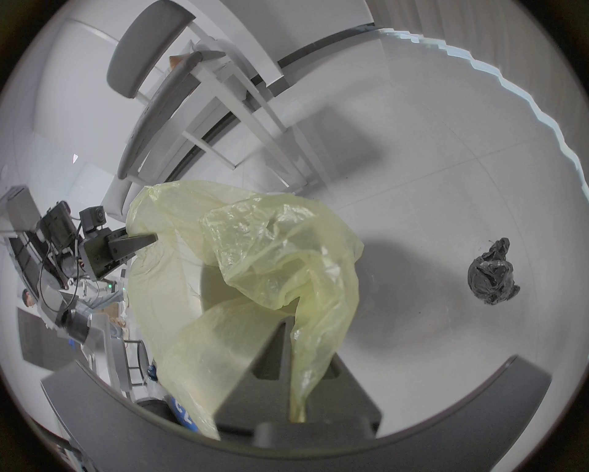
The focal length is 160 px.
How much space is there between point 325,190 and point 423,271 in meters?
0.325

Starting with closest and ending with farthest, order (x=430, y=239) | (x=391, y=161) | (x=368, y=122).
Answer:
(x=430, y=239) < (x=391, y=161) < (x=368, y=122)

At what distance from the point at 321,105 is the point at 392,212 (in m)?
0.618

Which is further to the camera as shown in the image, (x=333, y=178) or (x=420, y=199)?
(x=333, y=178)

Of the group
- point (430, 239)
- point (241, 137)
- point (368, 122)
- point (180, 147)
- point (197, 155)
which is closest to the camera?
point (430, 239)

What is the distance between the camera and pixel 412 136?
34.8cm

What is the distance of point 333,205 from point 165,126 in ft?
1.464

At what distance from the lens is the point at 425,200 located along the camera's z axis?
0.298m

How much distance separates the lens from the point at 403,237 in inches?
12.14

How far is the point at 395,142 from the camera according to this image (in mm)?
371

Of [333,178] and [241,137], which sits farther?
[241,137]

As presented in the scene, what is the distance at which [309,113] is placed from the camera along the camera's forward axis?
24.30 inches

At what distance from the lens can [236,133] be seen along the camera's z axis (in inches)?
38.05

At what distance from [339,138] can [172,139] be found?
1.623 feet

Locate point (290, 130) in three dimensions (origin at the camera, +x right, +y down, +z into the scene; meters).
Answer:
(-0.018, -0.478, 0.644)

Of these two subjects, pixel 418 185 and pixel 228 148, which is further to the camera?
pixel 228 148

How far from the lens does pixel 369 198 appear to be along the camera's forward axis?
373 mm

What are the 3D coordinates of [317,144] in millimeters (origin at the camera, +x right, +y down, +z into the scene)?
(85, -334, 528)

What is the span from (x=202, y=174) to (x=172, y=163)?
477 millimetres

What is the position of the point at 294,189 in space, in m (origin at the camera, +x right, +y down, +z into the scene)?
(0.002, -0.156, 0.516)

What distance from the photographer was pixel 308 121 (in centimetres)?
60.1

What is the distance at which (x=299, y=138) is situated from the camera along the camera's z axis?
23.17 inches

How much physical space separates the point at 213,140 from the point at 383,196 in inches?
58.35
